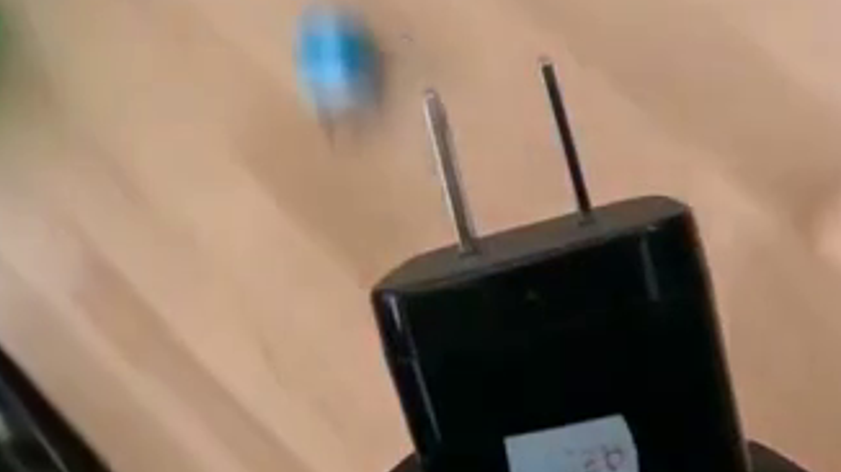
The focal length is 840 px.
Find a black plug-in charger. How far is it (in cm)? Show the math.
Pixel: (550, 318)
Edge pixels: (398, 394), (713, 315)
Apparent size = √((713 - 398)² + (394 - 315)²) = 325 px
Actual size ≈ 3.0 cm
Depth = focal length · actual size / apparent size = 840 · 3.0 / 325 = 7.8 cm
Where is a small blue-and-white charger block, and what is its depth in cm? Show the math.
Pixel: (336, 55)
Edge pixels: (337, 11), (337, 114)
Apparent size = 114 - 11 = 103 px
Actual size ≈ 4.5 cm
Depth = focal length · actual size / apparent size = 840 · 4.5 / 103 = 36.7 cm
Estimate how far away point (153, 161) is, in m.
0.434
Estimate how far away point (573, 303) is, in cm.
7.4
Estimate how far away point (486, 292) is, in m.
0.075
